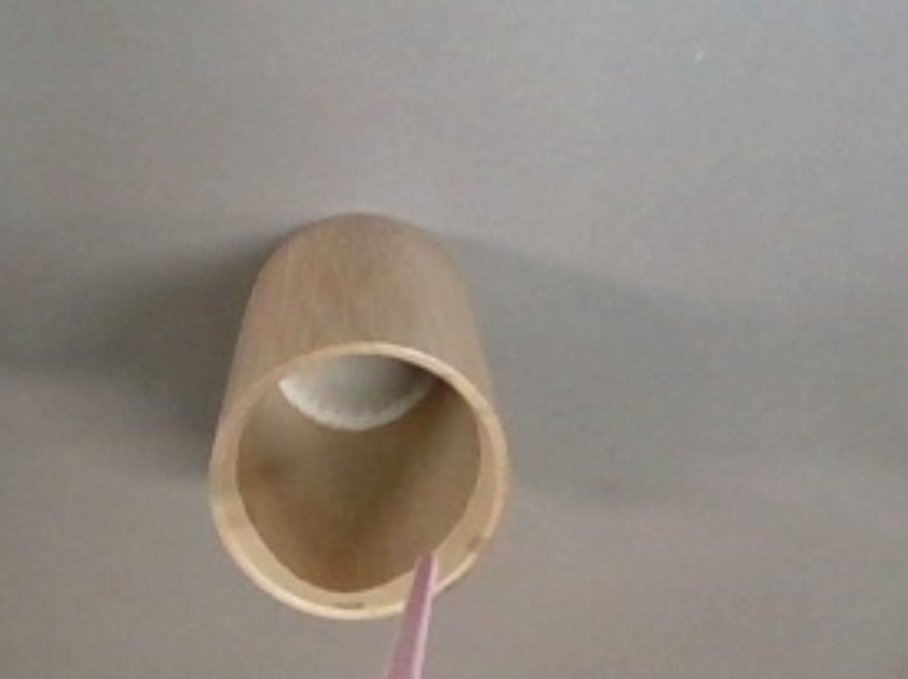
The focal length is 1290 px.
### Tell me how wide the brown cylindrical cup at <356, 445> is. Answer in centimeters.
roughly 7.3 centimeters

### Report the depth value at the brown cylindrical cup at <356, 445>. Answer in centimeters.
The camera is 43.7 centimeters from the brown cylindrical cup at <356, 445>.

